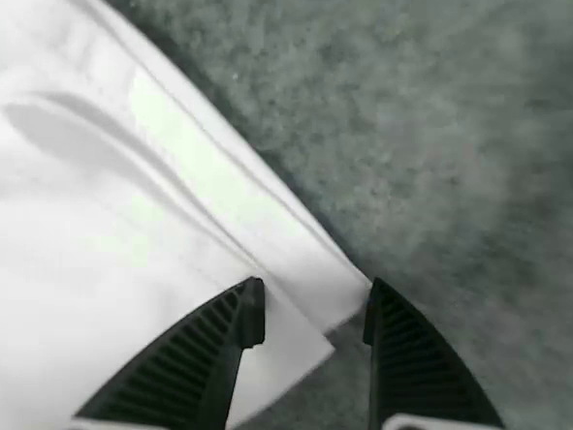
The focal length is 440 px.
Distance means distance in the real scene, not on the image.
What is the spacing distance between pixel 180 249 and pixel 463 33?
0.088 metres

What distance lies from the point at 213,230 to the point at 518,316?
0.317 feet

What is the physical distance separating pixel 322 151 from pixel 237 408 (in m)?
0.090

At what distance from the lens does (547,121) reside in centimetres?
11.1

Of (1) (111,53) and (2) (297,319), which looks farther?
(2) (297,319)

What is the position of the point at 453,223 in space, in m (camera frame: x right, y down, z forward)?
(0.047, 0.002, 0.121)

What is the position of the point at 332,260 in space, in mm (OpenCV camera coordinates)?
(13, 13, 123)

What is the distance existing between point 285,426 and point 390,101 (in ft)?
0.372

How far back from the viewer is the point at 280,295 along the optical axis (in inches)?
4.97

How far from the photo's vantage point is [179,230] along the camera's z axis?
116 millimetres

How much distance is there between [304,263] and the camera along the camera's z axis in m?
0.124

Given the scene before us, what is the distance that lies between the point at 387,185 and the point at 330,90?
0.029 metres

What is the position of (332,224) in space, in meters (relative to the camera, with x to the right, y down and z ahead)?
(0.013, 0.003, 0.121)

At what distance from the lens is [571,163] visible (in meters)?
0.115

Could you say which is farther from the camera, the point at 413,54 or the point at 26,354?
the point at 26,354

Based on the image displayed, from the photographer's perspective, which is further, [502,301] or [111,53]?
[502,301]

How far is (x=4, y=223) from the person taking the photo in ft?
0.374

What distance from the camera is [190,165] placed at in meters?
0.108

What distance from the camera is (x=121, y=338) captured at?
127mm

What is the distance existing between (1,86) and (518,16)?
0.122 m

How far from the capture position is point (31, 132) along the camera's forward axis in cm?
10.5
